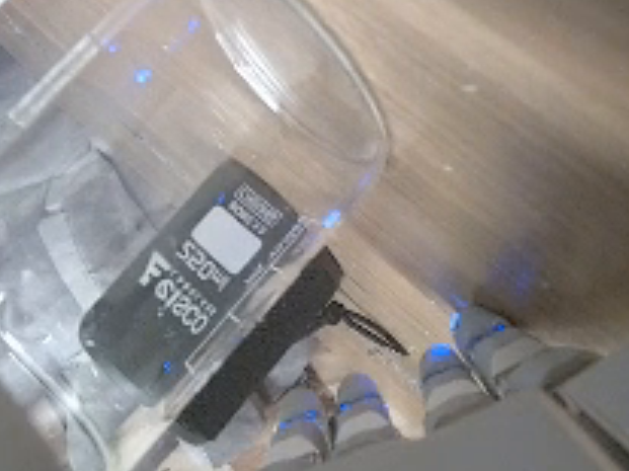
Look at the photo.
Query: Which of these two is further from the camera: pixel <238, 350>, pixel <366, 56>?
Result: Pixel <238, 350>.
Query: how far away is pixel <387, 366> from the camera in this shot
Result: About 0.460 metres.
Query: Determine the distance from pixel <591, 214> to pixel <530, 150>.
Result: About 0.015 metres.
